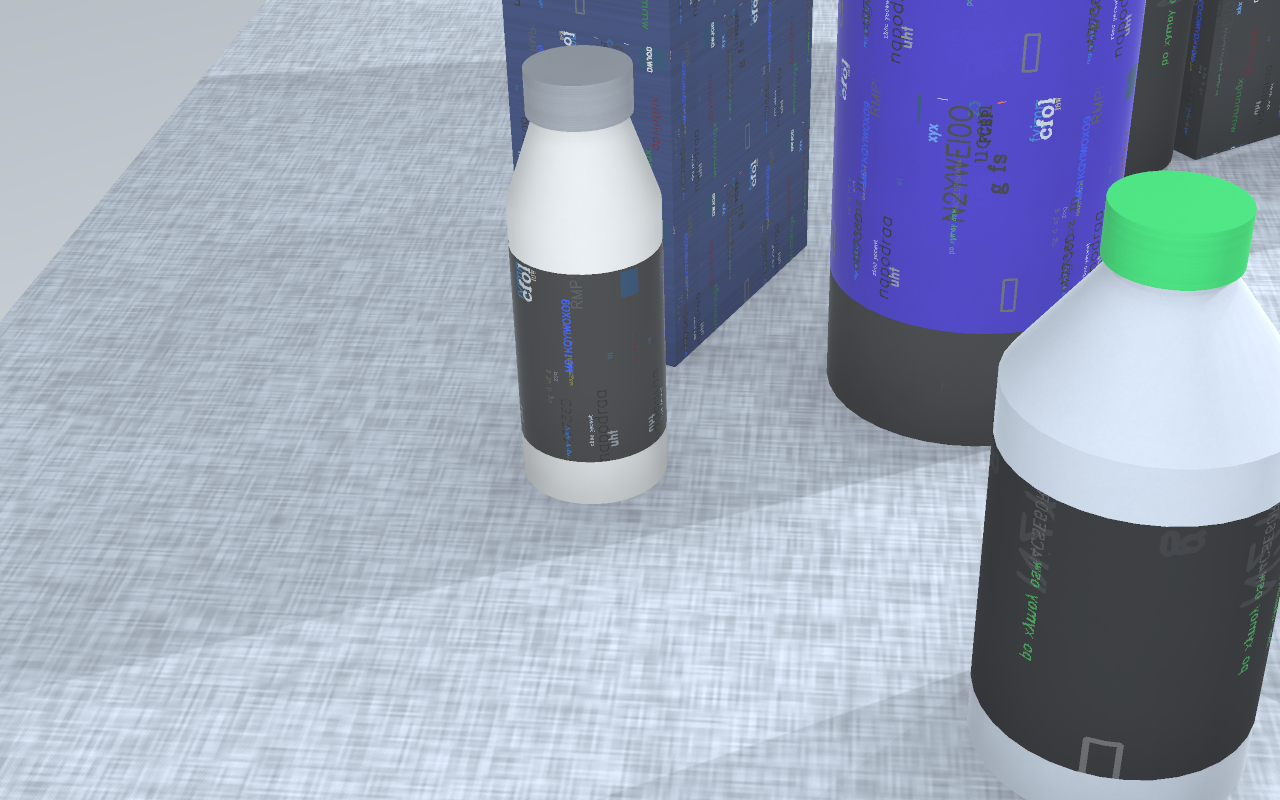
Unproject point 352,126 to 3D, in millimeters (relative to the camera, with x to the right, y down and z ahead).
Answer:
(-125, -119, 786)

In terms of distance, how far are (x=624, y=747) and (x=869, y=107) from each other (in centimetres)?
19.8

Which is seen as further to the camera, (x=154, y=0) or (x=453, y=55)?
(x=154, y=0)

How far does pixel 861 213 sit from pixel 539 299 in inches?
4.10

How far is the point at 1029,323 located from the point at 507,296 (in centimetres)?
19.9

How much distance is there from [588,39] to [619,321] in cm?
10.3

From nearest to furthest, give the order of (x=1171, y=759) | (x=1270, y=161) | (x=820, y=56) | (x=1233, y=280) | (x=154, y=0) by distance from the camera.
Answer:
(x=1233, y=280) → (x=1171, y=759) → (x=1270, y=161) → (x=820, y=56) → (x=154, y=0)

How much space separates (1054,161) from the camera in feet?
1.676

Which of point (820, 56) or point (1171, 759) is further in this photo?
point (820, 56)

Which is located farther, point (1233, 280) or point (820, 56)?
point (820, 56)

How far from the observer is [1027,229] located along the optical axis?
52.0 centimetres

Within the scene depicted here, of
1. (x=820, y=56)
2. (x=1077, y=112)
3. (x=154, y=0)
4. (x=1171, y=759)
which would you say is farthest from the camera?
(x=154, y=0)

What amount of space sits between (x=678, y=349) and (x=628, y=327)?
0.305ft

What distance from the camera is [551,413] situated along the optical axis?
52.5 cm

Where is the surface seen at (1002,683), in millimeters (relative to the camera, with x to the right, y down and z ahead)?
(85, 66, 422)

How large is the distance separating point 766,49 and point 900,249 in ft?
0.349

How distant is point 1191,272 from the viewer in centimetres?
36.5

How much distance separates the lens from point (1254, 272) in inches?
25.60

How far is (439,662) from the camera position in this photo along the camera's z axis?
1.568 ft

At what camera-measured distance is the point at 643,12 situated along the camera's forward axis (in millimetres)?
543

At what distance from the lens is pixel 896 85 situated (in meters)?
0.509

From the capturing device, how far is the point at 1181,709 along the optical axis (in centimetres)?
40.2

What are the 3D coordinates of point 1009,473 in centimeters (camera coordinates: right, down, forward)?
(8.1, 1.6, 39.7)
